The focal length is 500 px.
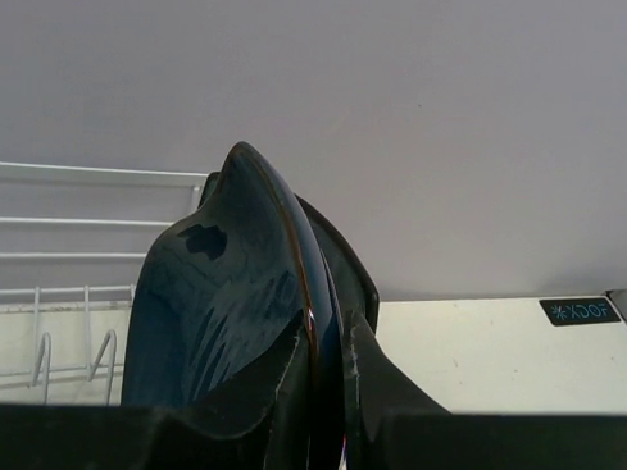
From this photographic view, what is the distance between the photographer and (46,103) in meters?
0.266

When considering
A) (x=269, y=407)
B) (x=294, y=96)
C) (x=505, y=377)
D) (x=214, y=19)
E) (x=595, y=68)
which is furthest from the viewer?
(x=505, y=377)

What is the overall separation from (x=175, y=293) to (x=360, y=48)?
6.48 inches

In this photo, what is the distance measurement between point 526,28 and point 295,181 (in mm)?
168

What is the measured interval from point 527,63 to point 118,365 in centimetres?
32.8

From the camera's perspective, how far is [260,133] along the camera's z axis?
310 millimetres

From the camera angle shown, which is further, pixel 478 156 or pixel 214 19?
pixel 478 156

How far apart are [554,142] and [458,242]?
0.373 ft

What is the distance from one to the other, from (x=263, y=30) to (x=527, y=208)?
27.2 cm

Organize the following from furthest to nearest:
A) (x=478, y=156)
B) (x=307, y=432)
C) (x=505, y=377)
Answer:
(x=505, y=377) > (x=478, y=156) > (x=307, y=432)

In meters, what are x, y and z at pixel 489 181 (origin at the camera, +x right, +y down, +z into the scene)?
(0.136, -0.041, 0.381)

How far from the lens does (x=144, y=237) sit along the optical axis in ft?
1.136

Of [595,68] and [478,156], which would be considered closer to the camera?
[595,68]

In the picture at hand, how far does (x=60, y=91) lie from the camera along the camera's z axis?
10.34 inches

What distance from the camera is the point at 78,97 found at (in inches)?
10.55

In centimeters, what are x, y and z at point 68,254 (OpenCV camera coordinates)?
(-15.9, 1.3, 33.9)

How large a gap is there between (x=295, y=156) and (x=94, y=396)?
0.654ft

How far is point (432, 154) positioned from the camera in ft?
1.149

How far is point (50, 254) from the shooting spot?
1.100ft

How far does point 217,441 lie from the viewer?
0.141ft

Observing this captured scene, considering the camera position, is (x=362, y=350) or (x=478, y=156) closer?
(x=362, y=350)

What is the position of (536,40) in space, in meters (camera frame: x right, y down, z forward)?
(0.131, -0.115, 0.292)

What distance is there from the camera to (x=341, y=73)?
288 millimetres
